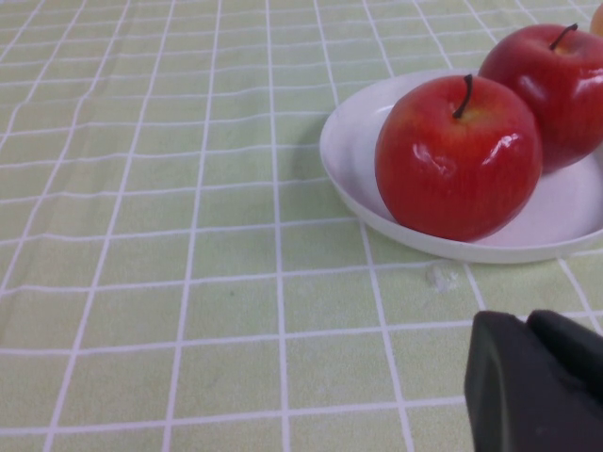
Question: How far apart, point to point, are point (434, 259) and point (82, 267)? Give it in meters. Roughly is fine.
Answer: 0.19 meters

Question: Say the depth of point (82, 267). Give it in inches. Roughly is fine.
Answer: 12 inches

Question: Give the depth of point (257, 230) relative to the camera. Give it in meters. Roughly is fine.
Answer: 0.33 meters

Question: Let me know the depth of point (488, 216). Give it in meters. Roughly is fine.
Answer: 0.27 meters

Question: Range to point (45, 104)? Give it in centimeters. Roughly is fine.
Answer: 46 centimeters

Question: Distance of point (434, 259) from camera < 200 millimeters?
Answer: No

